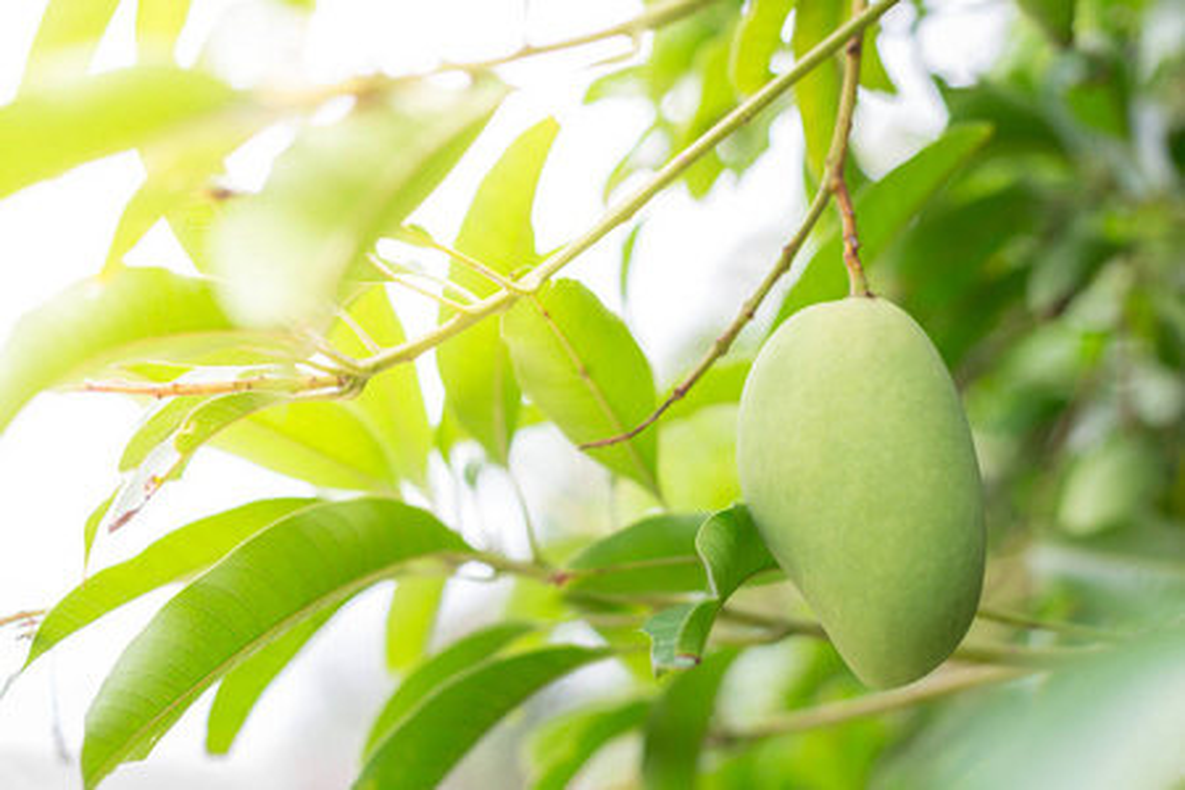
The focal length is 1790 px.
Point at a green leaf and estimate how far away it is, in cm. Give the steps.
Location: (504, 256)
Endpoints: (475, 438), (520, 135)
Size in the image = √((520 - 475)² + (438 - 135)²) = 306 px
True size ≈ 10.4 cm
Distance from the camera = focal length × true size / size in the image = 1790 × 10.4 / 306 = 60.8 cm
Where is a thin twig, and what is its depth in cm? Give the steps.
Location: (878, 701)
Endpoints: (717, 741), (1030, 670)
Size in the image = √((1030 - 717)² + (741 - 670)²) = 321 px
True size ≈ 13.8 cm
Distance from the camera = focal length × true size / size in the image = 1790 × 13.8 / 321 = 77.0 cm
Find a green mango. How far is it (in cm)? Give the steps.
Location: (867, 483)
Endpoints: (822, 304), (915, 678)
Size in the image = √((915 - 822)² + (678 - 304)²) = 385 px
True size ≈ 10.8 cm
Distance from the camera = focal length × true size / size in the image = 1790 × 10.8 / 385 = 50.2 cm
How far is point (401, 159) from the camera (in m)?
0.425
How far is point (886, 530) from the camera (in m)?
0.492
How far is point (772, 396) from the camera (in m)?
0.516
